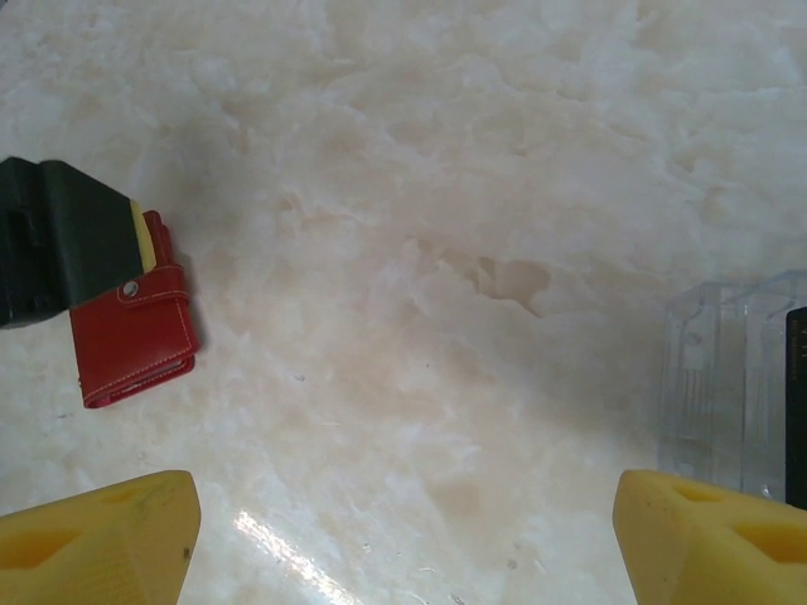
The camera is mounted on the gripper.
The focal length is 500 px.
Would you say the card holder at (133, 347) is left or right of the gripper?

left

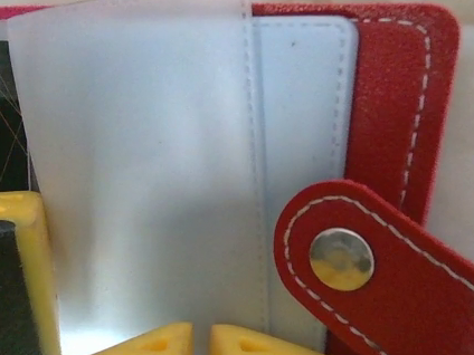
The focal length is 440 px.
Would you say the frosted plastic sleeve at (148, 151) is left or right of the gripper?

left

